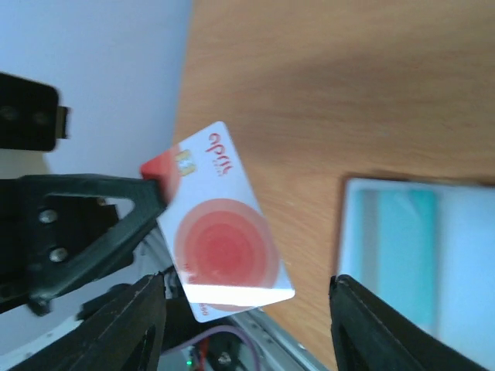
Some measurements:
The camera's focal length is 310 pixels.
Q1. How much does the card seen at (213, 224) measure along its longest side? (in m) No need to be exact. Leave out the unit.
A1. 0.08

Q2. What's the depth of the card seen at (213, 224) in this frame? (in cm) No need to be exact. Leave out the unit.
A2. 14

